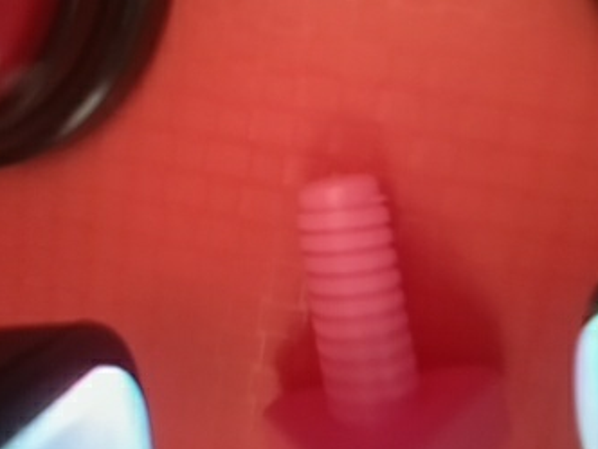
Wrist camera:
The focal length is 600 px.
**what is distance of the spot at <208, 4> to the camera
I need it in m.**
Around 0.115m.

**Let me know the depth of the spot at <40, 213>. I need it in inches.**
Around 5.2in.

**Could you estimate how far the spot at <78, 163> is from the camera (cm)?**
Around 12.8cm.

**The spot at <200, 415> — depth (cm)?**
Around 13.9cm.

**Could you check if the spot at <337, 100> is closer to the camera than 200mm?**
Yep.

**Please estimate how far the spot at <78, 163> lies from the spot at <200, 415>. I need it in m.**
Around 0.061m.

